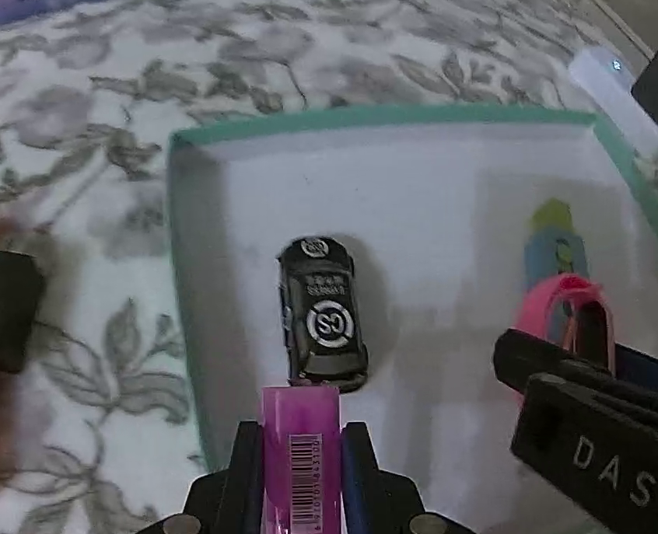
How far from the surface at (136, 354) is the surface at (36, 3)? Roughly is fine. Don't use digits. fourteen inches
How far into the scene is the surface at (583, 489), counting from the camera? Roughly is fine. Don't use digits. three inches
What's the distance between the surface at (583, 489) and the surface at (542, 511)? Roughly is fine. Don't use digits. five inches
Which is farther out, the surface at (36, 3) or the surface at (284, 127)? the surface at (36, 3)
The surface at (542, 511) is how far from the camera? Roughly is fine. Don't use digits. seven inches
